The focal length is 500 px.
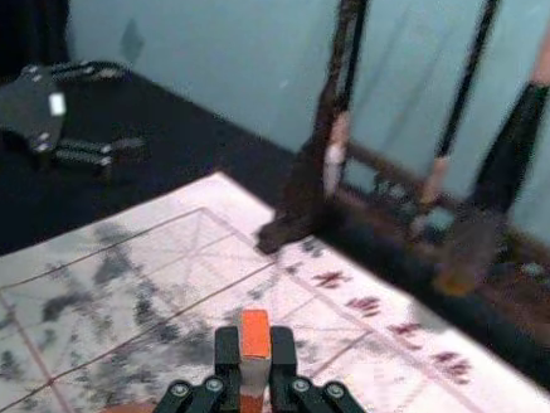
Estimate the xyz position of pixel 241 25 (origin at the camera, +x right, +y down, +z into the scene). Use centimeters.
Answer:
(-4.1, -21.8, 58.5)

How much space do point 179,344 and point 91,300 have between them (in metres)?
0.080

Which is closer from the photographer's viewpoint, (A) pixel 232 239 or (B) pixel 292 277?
(B) pixel 292 277

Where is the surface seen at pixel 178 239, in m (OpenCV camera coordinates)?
(-0.086, 0.029, 0.435)

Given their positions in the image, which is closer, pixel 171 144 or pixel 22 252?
pixel 22 252

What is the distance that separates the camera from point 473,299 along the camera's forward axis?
0.409 meters

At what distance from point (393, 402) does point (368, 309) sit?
0.080m

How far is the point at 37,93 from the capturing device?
337 millimetres

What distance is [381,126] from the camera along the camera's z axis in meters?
0.498

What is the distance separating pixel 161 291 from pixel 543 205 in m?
0.314

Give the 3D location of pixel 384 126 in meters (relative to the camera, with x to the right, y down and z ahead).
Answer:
(0.107, -0.079, 0.496)

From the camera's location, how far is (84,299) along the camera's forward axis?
0.366m

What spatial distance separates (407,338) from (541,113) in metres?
0.181

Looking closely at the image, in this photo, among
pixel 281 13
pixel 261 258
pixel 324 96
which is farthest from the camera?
pixel 281 13

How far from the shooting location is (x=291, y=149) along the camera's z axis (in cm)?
58.9

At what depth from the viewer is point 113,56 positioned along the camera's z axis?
80.3 centimetres

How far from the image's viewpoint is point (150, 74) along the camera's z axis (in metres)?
0.745

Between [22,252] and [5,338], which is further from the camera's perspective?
[22,252]

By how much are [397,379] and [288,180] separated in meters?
0.168

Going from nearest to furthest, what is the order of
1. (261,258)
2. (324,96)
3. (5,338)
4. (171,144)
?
(5,338) < (324,96) < (261,258) < (171,144)

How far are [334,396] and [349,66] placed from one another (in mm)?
265

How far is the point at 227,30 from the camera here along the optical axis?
23.70 inches

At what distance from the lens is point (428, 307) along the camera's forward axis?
39.6cm
